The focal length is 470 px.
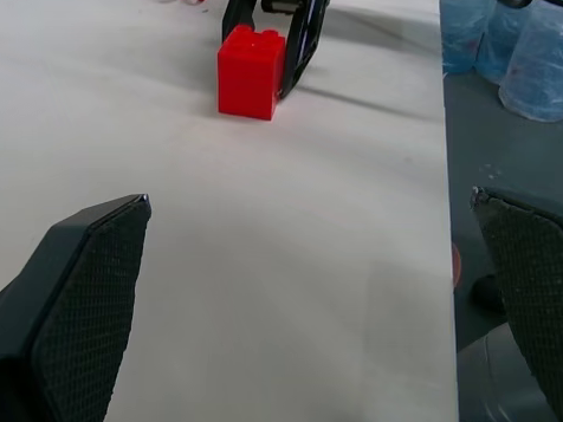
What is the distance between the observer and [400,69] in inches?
12.78

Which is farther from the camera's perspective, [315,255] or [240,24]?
[240,24]

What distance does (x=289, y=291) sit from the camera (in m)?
0.18

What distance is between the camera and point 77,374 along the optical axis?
0.218ft

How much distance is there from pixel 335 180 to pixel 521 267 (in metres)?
0.15

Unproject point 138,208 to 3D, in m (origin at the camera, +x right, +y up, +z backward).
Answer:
(-0.030, 0.001, -0.097)

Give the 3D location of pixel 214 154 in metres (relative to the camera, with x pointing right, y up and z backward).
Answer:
(-0.035, 0.030, -0.240)

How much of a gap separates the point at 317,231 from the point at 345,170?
1.85 inches

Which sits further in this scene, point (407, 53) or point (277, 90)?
point (407, 53)

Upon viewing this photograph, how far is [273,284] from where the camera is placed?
0.585ft

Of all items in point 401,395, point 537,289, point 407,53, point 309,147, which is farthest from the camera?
point 407,53

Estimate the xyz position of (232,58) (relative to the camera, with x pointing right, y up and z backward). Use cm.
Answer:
(-2.6, 8.2, -24.4)

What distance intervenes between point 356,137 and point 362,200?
0.05 m

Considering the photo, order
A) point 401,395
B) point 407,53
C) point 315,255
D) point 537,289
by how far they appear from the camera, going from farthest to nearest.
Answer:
point 407,53
point 315,255
point 401,395
point 537,289

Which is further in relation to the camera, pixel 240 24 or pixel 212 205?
pixel 240 24

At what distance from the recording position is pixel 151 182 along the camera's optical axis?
0.22m

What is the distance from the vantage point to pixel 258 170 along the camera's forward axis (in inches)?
9.11

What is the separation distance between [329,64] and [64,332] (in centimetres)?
29.3

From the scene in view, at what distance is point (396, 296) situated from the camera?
178mm

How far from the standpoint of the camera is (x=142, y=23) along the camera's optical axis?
0.36 metres

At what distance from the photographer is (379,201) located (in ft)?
0.72

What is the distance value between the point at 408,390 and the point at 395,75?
227 millimetres

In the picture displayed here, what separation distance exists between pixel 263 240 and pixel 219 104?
0.351 feet
